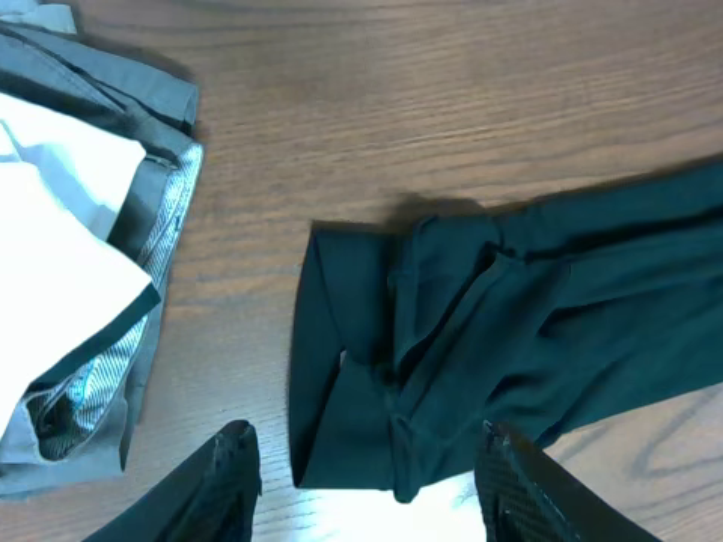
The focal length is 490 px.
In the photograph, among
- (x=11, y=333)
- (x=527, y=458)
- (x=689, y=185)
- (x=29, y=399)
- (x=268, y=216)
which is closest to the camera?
(x=527, y=458)

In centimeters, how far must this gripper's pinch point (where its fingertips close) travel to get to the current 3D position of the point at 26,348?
22.1

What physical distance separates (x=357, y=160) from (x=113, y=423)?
24.9 cm

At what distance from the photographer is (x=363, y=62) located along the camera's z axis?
38.9cm

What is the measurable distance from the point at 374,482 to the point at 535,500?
325 millimetres

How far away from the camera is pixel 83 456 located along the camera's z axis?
285 millimetres

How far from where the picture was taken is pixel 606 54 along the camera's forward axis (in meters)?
0.42

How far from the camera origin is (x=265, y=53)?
379 mm

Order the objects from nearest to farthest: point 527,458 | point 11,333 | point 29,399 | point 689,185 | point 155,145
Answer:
point 527,458, point 11,333, point 29,399, point 155,145, point 689,185

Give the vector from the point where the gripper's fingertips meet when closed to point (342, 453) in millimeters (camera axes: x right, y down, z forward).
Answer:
(-14, 100, 262)

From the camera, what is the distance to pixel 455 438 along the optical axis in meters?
0.37

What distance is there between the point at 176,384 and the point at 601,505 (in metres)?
0.35

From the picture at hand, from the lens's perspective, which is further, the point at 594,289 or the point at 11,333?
the point at 594,289

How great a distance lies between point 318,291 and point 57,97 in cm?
21.2

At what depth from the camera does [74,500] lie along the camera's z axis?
13.77 inches

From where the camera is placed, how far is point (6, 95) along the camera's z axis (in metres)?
0.27

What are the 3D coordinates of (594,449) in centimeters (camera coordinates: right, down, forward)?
(19.6, 15.1, 40.7)

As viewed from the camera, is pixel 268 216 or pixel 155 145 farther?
pixel 268 216

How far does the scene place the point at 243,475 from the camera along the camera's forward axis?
0.284ft

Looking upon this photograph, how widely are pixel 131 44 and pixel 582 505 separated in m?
0.41

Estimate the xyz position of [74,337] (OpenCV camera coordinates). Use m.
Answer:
(-0.148, 0.035, 0.253)

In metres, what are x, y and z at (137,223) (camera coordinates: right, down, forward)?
(-0.139, -0.030, 0.305)

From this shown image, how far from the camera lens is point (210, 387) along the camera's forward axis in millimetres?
365

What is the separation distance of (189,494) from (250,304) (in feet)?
1.03

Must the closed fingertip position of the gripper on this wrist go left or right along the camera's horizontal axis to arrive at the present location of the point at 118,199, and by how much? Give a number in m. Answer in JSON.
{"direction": "left", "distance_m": 0.139}

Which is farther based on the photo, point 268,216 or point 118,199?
point 268,216

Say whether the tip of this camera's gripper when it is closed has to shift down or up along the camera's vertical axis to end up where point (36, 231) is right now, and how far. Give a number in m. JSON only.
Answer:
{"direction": "up", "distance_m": 0.053}
